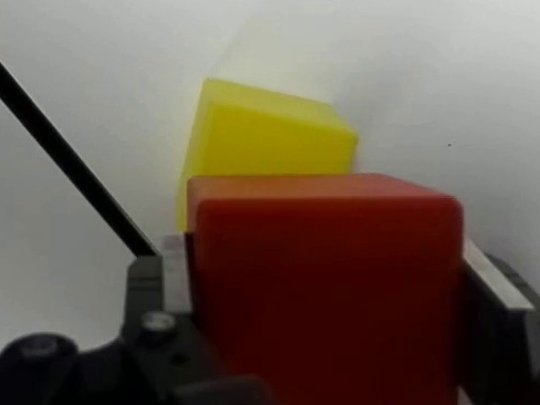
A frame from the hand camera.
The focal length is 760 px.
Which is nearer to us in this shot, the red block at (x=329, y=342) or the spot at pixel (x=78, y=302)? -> The red block at (x=329, y=342) is the nearer one.
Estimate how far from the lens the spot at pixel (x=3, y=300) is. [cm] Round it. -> The depth is 31 cm.
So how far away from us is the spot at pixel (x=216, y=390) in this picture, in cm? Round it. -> About 10 cm from the camera.
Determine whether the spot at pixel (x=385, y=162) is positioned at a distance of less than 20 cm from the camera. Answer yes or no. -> no
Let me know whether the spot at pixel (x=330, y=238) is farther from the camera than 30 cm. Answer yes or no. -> no
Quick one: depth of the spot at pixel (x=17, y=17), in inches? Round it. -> Estimated at 11 in.
